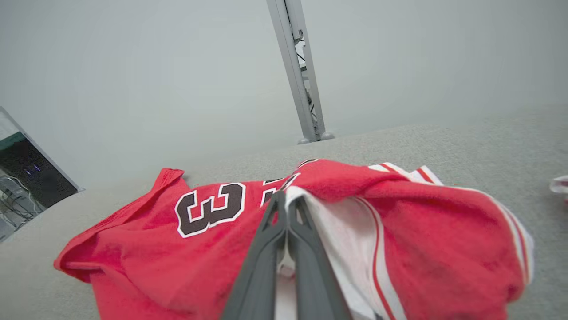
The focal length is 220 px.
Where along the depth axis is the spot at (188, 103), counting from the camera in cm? 63 centimetres or so.
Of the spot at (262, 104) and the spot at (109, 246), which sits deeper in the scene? The spot at (262, 104) lies farther out.
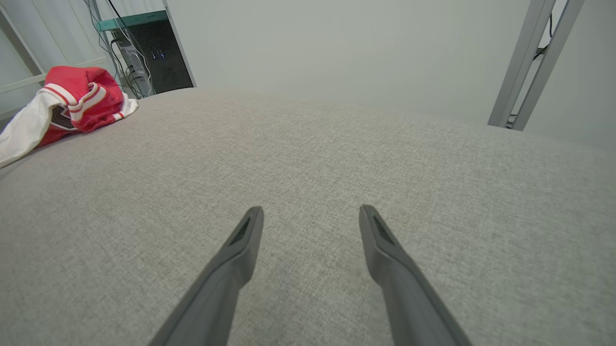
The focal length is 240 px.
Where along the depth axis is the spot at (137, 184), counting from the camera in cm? 19 centimetres or so.
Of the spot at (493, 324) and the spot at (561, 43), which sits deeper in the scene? The spot at (561, 43) lies farther out.
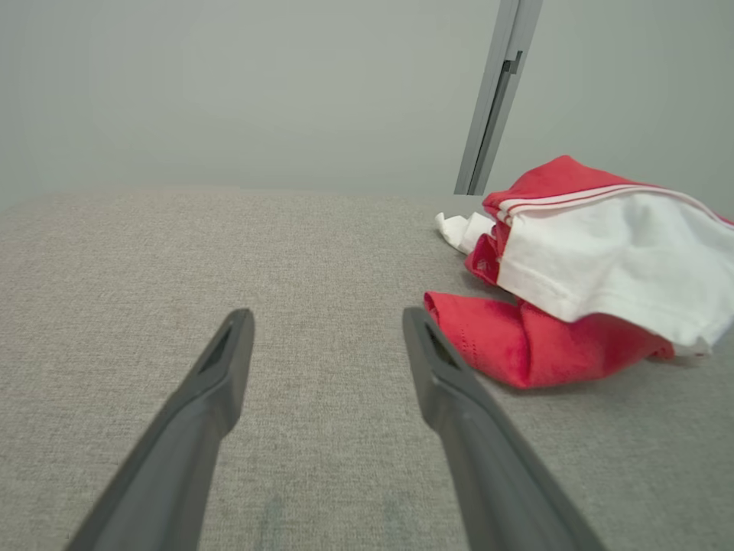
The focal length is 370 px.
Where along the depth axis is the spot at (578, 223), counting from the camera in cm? 23 centimetres or so.
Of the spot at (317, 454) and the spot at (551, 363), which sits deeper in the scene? The spot at (551, 363) lies farther out.
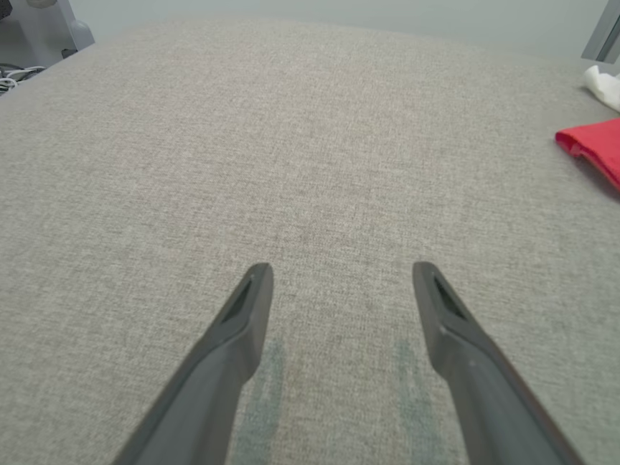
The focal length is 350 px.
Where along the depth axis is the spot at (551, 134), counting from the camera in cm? 21 centimetres or so.
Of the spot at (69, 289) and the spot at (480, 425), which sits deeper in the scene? The spot at (69, 289) lies farther out.
